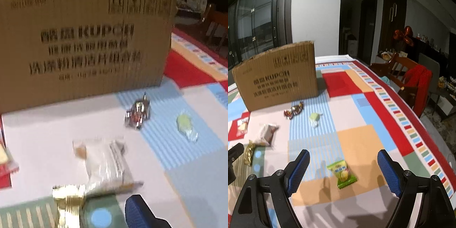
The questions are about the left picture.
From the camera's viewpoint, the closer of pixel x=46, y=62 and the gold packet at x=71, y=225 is the gold packet at x=71, y=225.
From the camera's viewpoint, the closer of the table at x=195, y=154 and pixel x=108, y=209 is pixel x=108, y=209.
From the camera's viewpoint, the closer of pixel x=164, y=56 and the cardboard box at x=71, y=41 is the cardboard box at x=71, y=41.
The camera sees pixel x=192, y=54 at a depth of 44 centimetres.
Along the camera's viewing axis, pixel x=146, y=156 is 22 centimetres out.
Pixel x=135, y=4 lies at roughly 21 centimetres from the camera.
